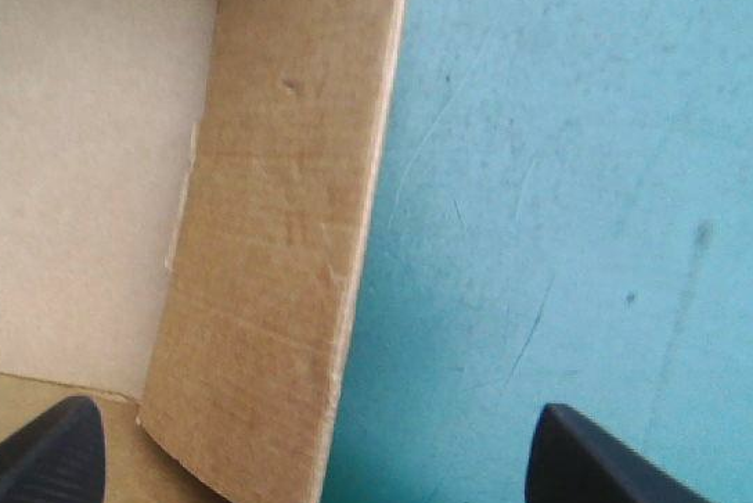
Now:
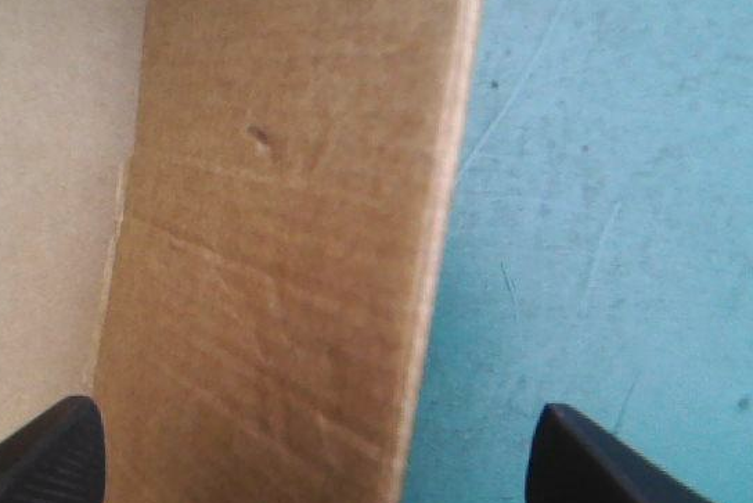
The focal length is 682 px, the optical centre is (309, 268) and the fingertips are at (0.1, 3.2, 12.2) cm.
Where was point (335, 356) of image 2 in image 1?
[331, 189]
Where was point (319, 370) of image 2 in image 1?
[322, 200]
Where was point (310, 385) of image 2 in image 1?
[317, 209]
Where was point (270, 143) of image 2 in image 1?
[295, 87]
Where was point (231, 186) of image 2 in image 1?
[271, 117]
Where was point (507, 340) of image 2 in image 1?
[459, 254]
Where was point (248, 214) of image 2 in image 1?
[281, 130]
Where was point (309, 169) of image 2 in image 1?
[317, 96]
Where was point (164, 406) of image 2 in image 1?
[224, 258]
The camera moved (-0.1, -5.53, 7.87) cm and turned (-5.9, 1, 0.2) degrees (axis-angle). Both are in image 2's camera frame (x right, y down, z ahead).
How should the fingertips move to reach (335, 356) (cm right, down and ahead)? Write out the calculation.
In image 1: (331, 189)
Lens distortion: small
Without the rotation = (331, 189) rotated by (5.9, -1, -0.2) degrees = (319, 117)
Parallax in y = 117 - 356 = -239 px
Pixels from centre = 117 - 268 = -151 px
Depth = (focal length * move down - pixels from centre * move ahead) / parallax = (682 * (-5.53) - (-151) * 7.87) / (-239) = (-3771.46 - (-1188.37)) / (-239) = -2583.09 / (-239) = 10.8 cm
Right of the camera = (x - centre x) * depth / focal length = (335 - 309) * 10.8 / 682 = 0.4 cm
Down from the camera = (y - centre y) * depth / focal length = (356 - 268) * 10.8 / 682 = 1.4 cm
Offset = (right, down, depth) - fingertips = (0.4, 1.4, 10.8) - (0.1, 3.2, 12.2) = (0.3, -1.8, -1.4) cm
If I closed now, would that point be between the fingertips? no
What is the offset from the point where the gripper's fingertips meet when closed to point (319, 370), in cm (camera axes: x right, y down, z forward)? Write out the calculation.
In image 1: (322, 200)
Lens distortion: small
Without the rotation = (322, 200) rotated by (5.9, -1, -0.2) degrees = (310, 128)
Parallax in y = 128 - 370 = -242 px
Pixels from centre = 128 - 268 = -140 px
Depth = (focal length * move down - pixels from centre * move ahead) / parallax = (682 * (-5.53) - (-140) * 7.87) / (-242) = (-3771.46 - (-1101.8)) / (-242) = -2669.66 / (-242) = 11.0 cm
Right of the camera = (x - centre x) * depth / focal length = (319 - 309) * 11.0 / 682 = 0.2 cm
Down from the camera = (y - centre y) * depth / focal length = (370 - 268) * 11.0 / 682 = 1.6 cm
Offset = (right, down, depth) - fingertips = (0.2, 1.6, 11.0) - (0.1, 3.2, 12.2) = (0.1, -1.6, -1.2) cm
If I closed now, would that point be between the fingertips? no
